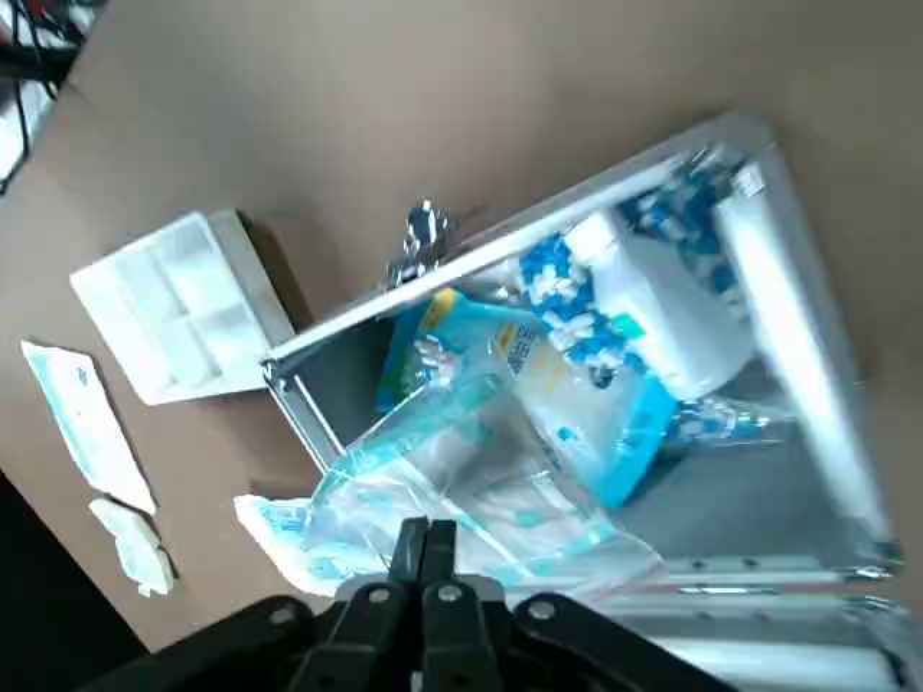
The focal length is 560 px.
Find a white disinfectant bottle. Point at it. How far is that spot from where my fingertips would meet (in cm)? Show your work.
Where the fingertips would meet: pixel (432, 544), depth ≈ 15.6 cm
White disinfectant bottle: pixel (678, 325), depth ≈ 25.1 cm
Forward = object depth - fingertip depth = 25.1 - 15.6 = 9.5 cm
Right of the fingertips ≈ 10.6 cm
Down from the fingertips ≈ -6.5 cm
Straight-line distance = √(forward² + right² + down²) = √(9.5² + 10.6² + (-6.5)²) = 15.6 cm
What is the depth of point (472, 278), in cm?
33.7
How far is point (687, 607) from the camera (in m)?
0.240
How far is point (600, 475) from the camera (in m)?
0.306
